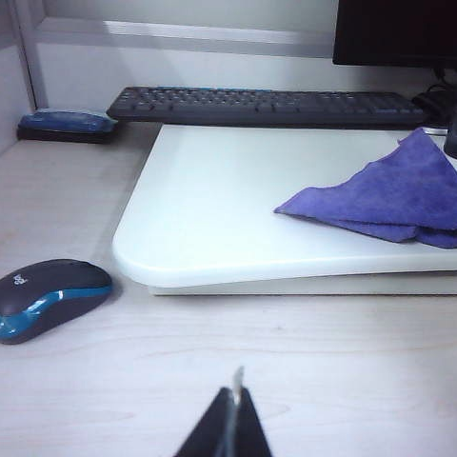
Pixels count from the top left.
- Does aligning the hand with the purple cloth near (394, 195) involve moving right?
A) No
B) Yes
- B) Yes
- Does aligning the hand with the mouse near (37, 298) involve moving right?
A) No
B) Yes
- A) No
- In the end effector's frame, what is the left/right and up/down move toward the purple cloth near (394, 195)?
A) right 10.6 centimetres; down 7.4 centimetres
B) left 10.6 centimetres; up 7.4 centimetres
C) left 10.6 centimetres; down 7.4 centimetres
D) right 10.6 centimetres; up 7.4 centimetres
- A) right 10.6 centimetres; down 7.4 centimetres
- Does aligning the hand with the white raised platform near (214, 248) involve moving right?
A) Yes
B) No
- B) No
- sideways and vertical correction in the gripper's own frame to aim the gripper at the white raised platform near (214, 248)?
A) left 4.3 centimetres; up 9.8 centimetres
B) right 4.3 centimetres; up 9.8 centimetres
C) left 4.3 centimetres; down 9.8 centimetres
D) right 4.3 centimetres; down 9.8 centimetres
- C) left 4.3 centimetres; down 9.8 centimetres
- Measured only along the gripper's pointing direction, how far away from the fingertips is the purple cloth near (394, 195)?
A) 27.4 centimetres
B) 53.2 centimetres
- A) 27.4 centimetres
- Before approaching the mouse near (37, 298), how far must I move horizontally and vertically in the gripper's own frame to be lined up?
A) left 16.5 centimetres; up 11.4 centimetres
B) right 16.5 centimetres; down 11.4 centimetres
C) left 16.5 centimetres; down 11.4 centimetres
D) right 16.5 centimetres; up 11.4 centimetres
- C) left 16.5 centimetres; down 11.4 centimetres
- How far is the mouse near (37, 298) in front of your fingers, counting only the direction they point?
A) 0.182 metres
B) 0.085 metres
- A) 0.182 metres
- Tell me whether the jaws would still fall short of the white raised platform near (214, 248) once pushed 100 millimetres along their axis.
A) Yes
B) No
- A) Yes
